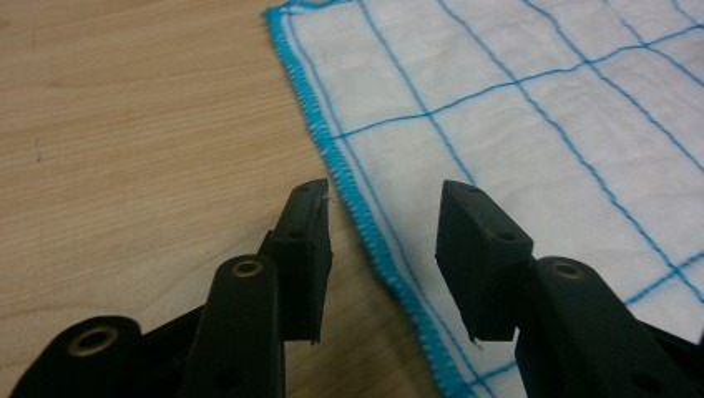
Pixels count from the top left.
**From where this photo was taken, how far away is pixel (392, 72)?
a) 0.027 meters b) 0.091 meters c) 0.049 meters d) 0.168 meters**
d

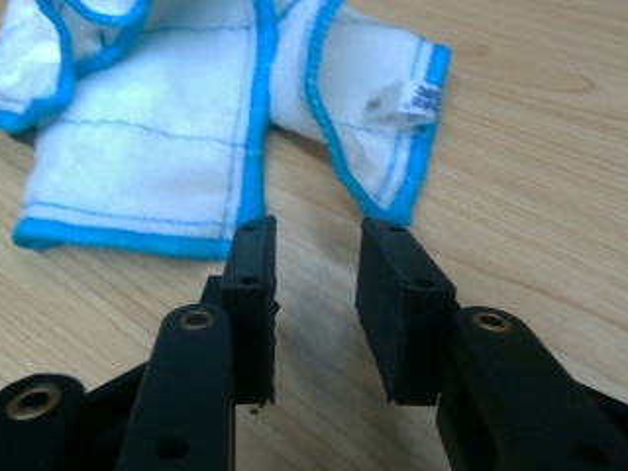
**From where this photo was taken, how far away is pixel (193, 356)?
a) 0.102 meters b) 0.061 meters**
b

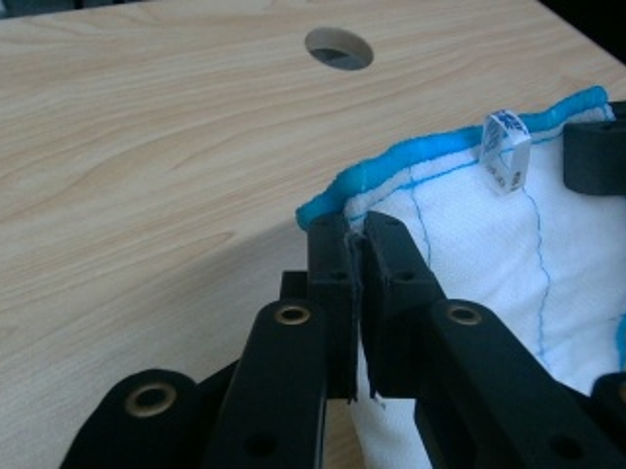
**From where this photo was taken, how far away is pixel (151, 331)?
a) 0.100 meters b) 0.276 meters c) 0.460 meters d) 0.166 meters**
d

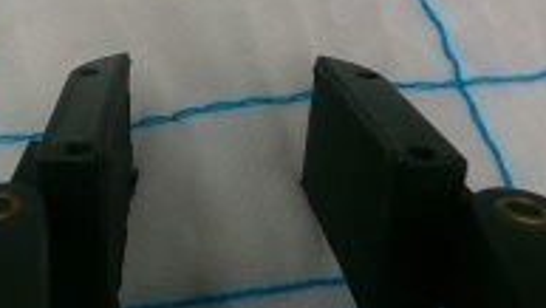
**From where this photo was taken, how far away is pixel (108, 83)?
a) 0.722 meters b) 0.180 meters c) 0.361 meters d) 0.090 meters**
d

